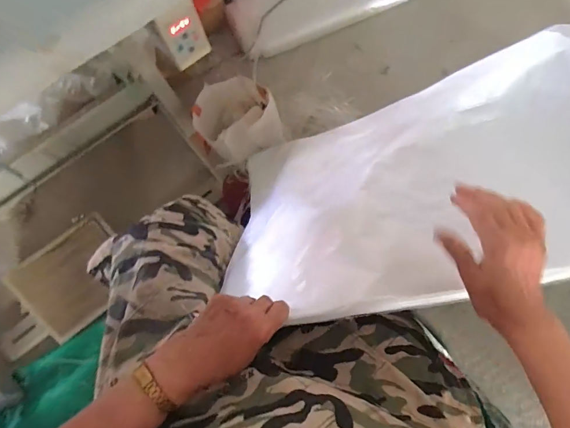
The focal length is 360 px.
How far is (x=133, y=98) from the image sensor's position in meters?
0.926

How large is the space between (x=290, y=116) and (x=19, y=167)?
0.663 meters

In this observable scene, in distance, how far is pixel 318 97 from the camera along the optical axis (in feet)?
3.446

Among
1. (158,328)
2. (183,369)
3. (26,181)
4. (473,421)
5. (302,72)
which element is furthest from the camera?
(302,72)

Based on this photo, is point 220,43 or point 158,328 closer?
point 158,328

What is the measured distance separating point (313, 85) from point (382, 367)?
85.3 cm

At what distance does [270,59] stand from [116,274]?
835 mm

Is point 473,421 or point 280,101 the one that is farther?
point 280,101

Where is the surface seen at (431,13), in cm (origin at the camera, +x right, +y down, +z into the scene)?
(50.2, -68.2, 119.7)

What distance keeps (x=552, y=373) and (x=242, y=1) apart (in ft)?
3.604

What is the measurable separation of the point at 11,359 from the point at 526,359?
3.743 feet

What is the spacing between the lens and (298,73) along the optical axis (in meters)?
1.070

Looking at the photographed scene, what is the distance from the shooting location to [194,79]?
109.4cm

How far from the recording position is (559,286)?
1.449 ft

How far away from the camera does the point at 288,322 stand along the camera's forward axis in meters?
0.399

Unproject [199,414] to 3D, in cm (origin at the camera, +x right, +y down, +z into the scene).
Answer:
(-8.3, 19.8, 36.8)

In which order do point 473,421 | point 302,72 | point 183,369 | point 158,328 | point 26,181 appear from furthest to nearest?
point 302,72, point 26,181, point 158,328, point 473,421, point 183,369

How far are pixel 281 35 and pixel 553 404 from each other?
109.0cm

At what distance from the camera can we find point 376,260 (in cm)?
43.2

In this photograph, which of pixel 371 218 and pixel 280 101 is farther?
pixel 280 101

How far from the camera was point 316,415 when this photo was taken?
320mm

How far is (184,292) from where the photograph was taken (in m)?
0.492

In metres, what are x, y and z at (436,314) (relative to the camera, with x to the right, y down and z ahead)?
(0.197, 0.131, 0.460)
